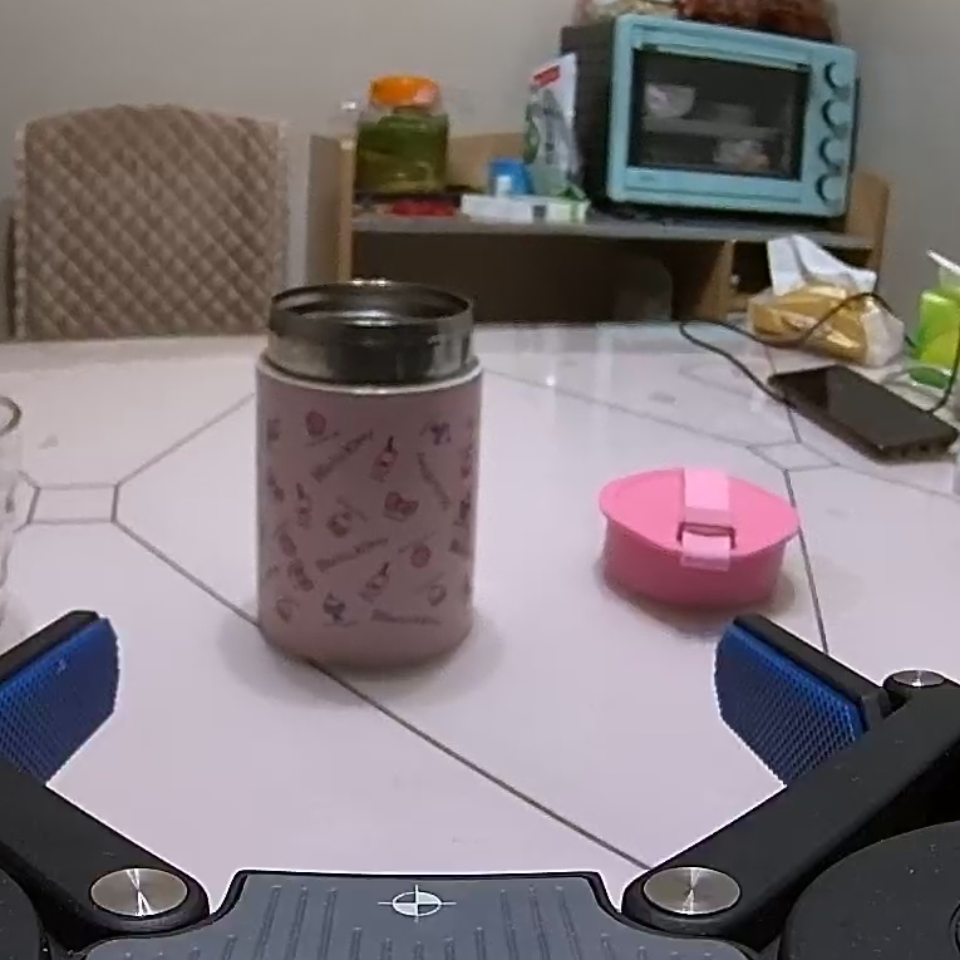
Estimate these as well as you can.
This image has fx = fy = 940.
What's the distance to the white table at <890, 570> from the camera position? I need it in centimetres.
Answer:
About 40.9 centimetres.
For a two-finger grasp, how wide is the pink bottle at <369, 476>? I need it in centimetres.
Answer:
I'd put it at 7.8 centimetres.
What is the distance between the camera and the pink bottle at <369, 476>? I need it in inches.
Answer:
I'd estimate 12.1 inches.
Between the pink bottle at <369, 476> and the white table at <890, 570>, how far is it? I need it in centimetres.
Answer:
Approximately 27.1 centimetres.
